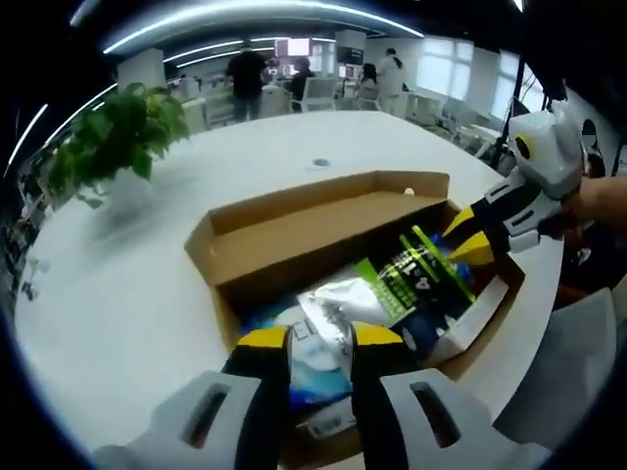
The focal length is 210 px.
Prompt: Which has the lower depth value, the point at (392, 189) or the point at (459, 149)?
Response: the point at (392, 189)

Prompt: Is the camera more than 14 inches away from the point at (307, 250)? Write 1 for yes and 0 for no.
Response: 0

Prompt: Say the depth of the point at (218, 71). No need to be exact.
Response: about 135 inches

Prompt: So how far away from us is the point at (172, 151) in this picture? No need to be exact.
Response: about 24 inches

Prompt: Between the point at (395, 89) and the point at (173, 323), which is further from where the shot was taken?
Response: the point at (395, 89)

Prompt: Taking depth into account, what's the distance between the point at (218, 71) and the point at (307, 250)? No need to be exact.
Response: about 224 inches

